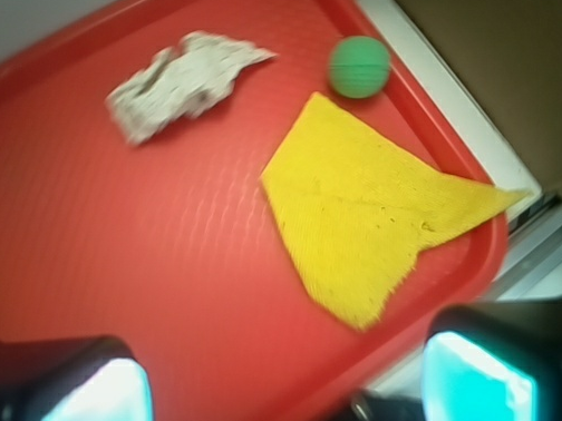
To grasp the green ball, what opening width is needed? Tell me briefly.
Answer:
The green ball has a width of 4.2 centimeters.
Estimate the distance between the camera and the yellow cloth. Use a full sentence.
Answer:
The camera is separated from the yellow cloth by 24.9 centimeters.
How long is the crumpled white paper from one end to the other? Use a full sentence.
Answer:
Physically, the crumpled white paper is about 10.9 centimeters in length.
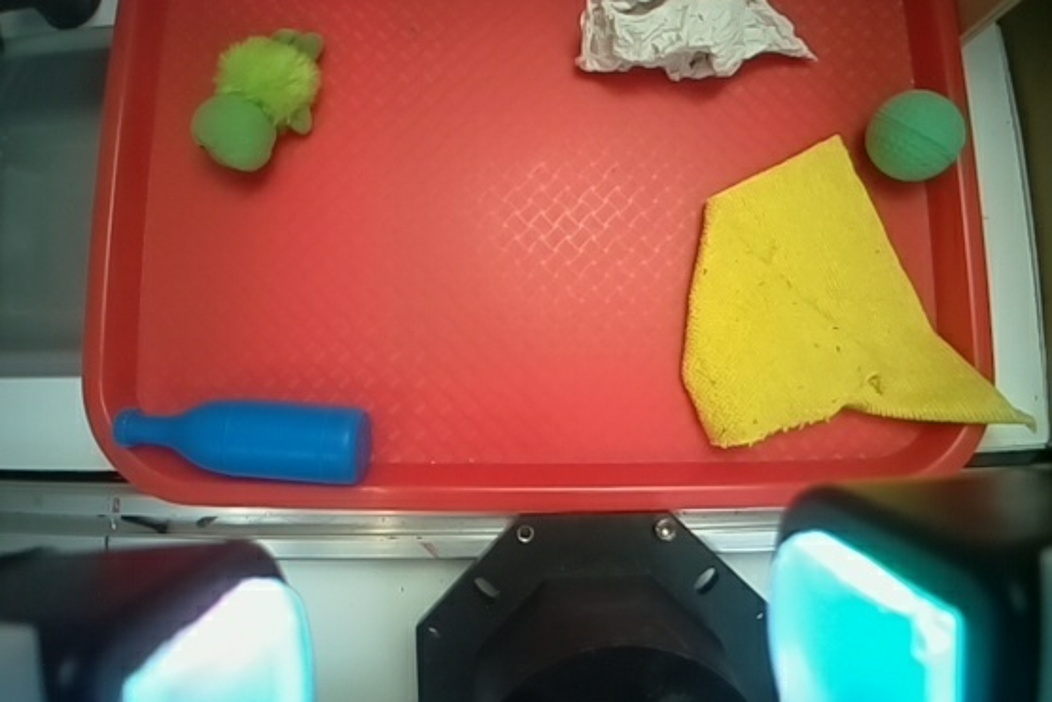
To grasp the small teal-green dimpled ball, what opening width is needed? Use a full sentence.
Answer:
The small teal-green dimpled ball has a width of 4.4 centimeters.
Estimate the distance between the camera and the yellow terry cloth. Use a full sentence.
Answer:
The camera is separated from the yellow terry cloth by 29.1 centimeters.
